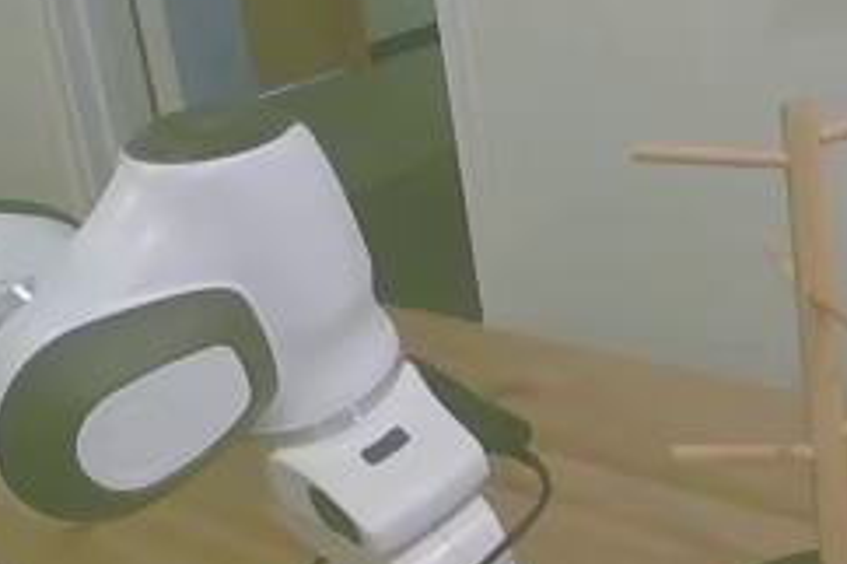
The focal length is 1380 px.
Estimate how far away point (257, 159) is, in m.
0.553
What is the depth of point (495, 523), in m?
0.592
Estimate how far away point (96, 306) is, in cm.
52.7
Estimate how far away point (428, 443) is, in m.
0.593
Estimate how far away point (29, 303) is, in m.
0.538
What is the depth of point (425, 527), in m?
0.574
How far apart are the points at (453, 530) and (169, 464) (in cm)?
12.5
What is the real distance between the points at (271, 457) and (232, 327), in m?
0.086
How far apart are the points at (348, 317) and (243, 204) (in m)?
0.072
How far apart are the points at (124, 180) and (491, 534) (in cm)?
21.4
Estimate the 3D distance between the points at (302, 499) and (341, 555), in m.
0.086
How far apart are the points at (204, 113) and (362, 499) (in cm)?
17.5
